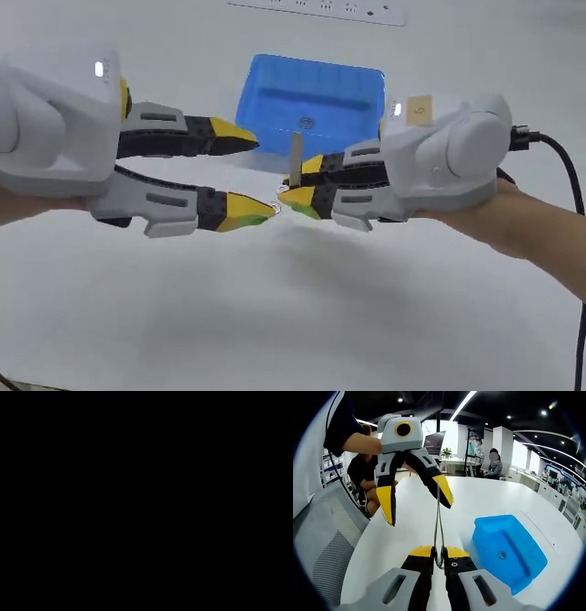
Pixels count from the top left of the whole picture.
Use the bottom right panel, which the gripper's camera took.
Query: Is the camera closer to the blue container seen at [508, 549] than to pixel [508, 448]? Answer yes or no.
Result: Yes.
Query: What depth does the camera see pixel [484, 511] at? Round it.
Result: The depth is 30 cm.
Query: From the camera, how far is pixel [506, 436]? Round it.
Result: Its depth is about 249 cm.
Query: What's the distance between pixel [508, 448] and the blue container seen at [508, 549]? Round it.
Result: My estimate is 439 cm.
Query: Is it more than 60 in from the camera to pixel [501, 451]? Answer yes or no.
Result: Yes.
